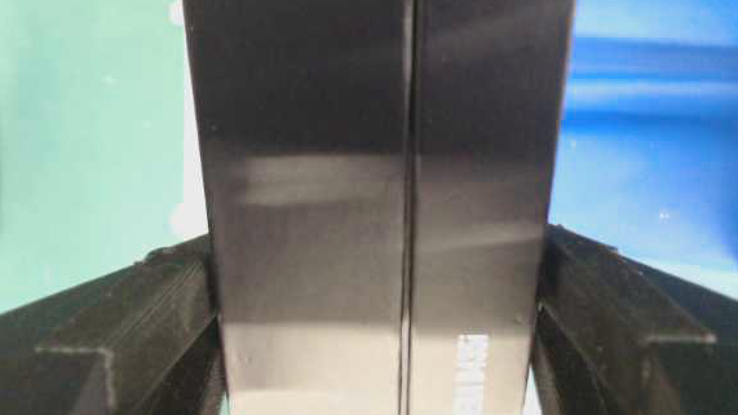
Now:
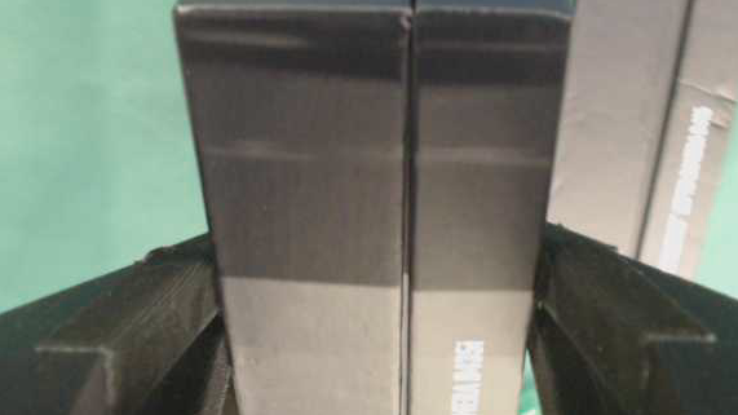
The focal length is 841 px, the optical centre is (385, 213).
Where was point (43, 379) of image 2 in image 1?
on the gripper
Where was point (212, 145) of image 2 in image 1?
moved
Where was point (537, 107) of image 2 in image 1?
moved
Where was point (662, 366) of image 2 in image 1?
on the gripper
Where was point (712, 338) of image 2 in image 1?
on the gripper
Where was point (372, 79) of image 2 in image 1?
moved
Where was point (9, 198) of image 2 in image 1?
out of view
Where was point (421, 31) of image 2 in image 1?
moved
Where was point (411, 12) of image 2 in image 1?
moved
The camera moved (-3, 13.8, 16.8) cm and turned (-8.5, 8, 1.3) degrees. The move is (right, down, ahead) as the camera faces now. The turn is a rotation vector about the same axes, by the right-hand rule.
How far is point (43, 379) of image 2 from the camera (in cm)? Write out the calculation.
Match in image 1: it moves with the camera, so can't triangulate
Depth ≈ 8.5 cm
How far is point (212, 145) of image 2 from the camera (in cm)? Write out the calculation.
Match in image 1: it moved, so can't triangulate
Depth ≈ 11.1 cm
